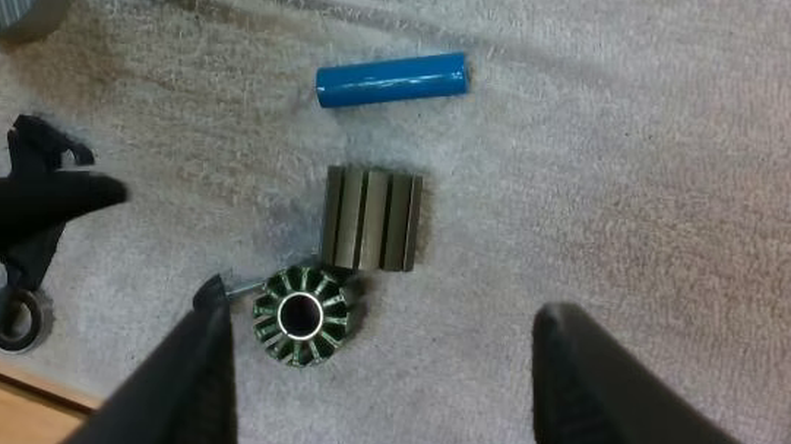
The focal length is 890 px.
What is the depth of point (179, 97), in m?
0.411
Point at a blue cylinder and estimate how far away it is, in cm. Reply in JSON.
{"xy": [432, 76], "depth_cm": 37.5}
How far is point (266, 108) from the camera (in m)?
0.403
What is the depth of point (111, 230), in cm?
41.3
